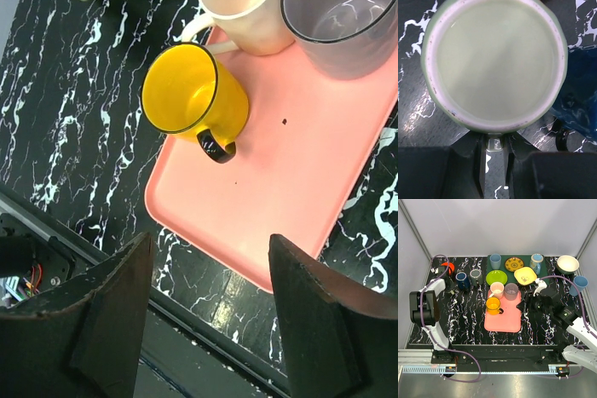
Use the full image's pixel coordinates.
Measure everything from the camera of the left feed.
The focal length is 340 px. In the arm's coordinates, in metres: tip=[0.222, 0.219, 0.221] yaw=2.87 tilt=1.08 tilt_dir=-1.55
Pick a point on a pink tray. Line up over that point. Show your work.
Pink tray: pixel (305, 185)
Where the gripper would land: (315, 240)
Offset right in the picture ~ -0.006 m
Offset up in the picture ~ 0.055 m
Picture right, in the arm's axes = (cos(yaw), sin(yaw)) = (cos(2.87), sin(2.87)) = (-0.963, 0.268)
Picture up, in the arm's axes = (-sin(yaw), cos(yaw)) = (-0.268, -0.963)
Move = offset right * picture right + offset up * picture up = -0.006 * (-0.963, 0.268) + 0.055 * (-0.268, -0.963) = (-0.009, -0.055) m
New position = tip + move = (0.222, 0.219) + (-0.009, -0.055) = (0.213, 0.164) m
Distance to move = sqrt((-0.009)**2 + (-0.055)**2) = 0.056 m
Lined up to begin with (within 0.02 m)? 0.056 >= 0.02, so no
